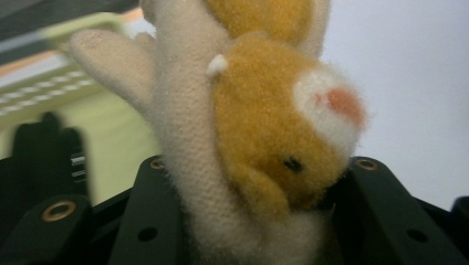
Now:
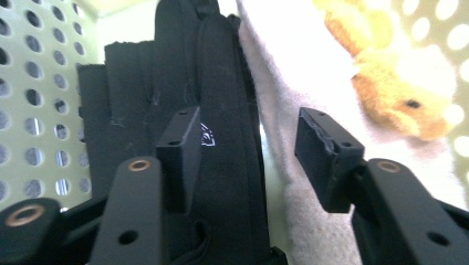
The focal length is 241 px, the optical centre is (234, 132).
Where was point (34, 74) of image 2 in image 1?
out of view
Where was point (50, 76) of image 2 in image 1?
out of view
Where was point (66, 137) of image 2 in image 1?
out of view
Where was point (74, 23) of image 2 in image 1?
out of view
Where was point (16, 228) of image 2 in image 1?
on the gripper
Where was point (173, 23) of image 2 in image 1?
[21, 145]
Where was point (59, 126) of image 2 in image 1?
out of view
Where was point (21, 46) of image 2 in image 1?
out of view
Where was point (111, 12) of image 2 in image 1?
out of view
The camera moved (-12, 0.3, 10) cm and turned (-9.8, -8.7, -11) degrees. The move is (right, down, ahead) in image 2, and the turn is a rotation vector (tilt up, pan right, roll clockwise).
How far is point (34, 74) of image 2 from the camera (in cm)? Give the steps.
In image 1: out of view, so can't triangulate
Depth by eye ~ 12.3 cm
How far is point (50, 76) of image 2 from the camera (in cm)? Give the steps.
In image 1: out of view, so can't triangulate
Depth by eye ~ 13.1 cm
